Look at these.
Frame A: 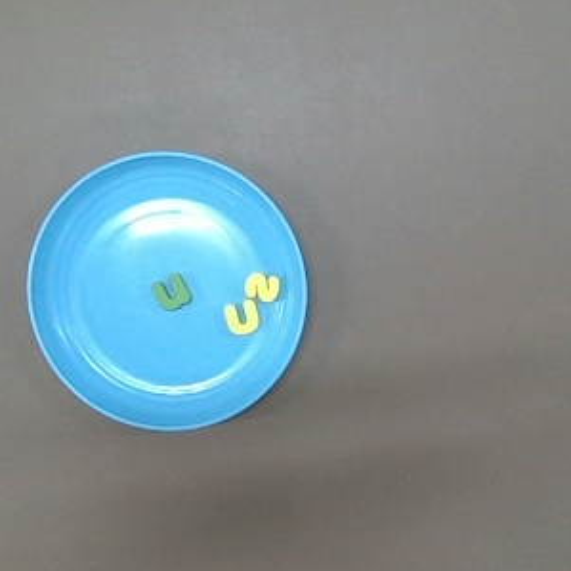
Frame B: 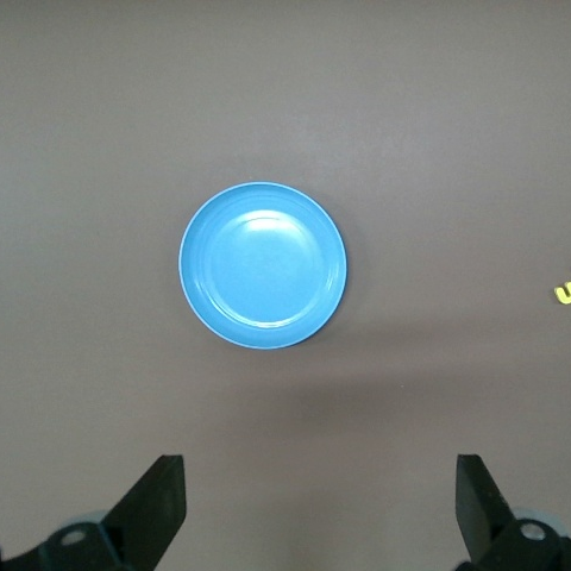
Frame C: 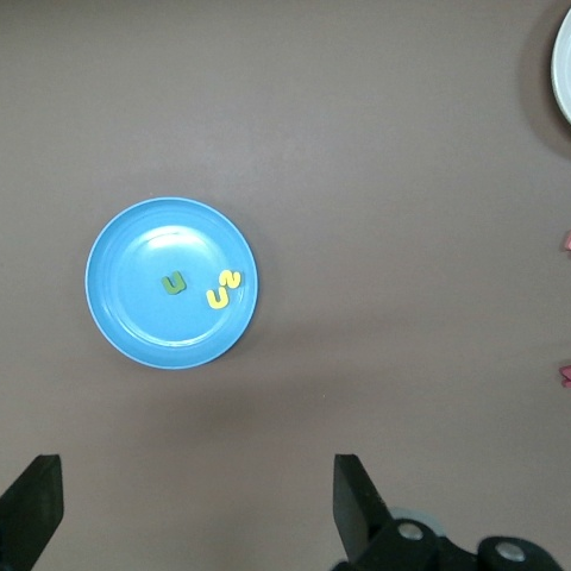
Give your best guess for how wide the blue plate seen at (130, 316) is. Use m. 0.200
